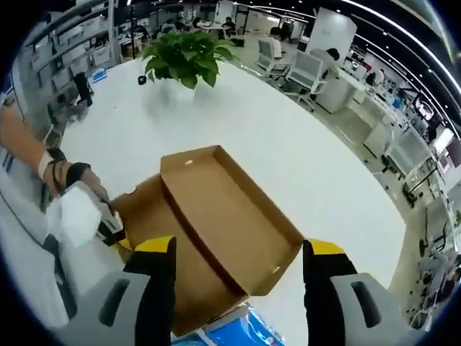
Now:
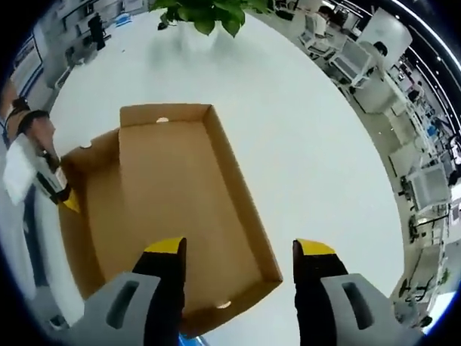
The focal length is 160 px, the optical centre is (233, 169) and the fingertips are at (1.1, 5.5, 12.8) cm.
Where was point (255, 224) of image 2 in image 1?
[278, 215]
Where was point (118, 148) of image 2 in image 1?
[165, 189]
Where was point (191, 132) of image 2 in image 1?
[210, 167]
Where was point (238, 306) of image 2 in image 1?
[282, 268]
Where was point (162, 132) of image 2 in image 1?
[191, 171]
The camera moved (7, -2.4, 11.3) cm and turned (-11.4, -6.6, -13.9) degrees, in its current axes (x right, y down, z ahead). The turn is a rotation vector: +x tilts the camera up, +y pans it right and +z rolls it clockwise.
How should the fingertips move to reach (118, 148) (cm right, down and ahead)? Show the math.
Match in image 1: (165, 189)
Lens distortion: too large to triangulate
Estimated depth: about 21.8 cm
Right of the camera: about -19.6 cm
Down from the camera: about -3.6 cm
Offset = (right, down, depth) - fingertips = (-19.6, -3.6, 21.8) - (1.1, 5.5, 12.8) = (-20.7, -9.1, 9.0) cm
Would the fingertips close on that exact spot? no
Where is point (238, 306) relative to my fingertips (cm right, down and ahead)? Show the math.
Match in image 1: (282, 268)
Lens distortion: too large to triangulate
Estimated depth: about 14.9 cm
Right of the camera: about 0.6 cm
Down from the camera: about 17.6 cm
Offset = (right, down, depth) - fingertips = (0.6, 17.6, 14.9) - (1.1, 5.5, 12.8) = (-0.5, 12.1, 2.1) cm
Would the fingertips close on that exact spot? no
